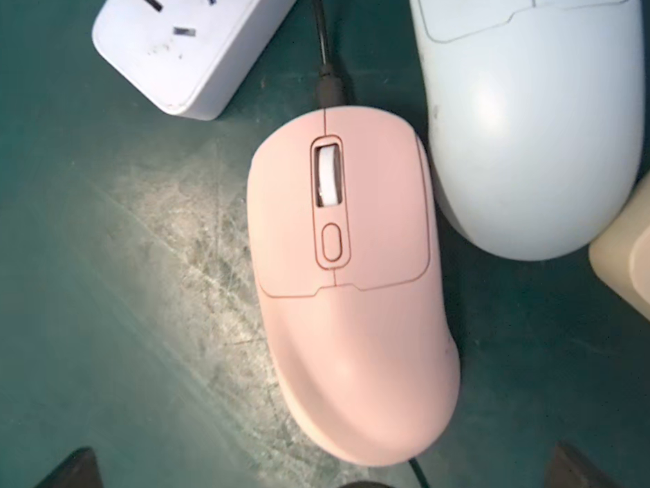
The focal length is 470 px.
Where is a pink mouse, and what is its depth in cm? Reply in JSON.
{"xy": [348, 288], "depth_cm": 12.8}
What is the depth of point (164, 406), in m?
0.18
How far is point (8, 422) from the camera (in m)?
0.20
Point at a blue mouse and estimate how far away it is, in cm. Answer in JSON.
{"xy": [527, 77], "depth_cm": 12.2}
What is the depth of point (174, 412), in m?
0.18
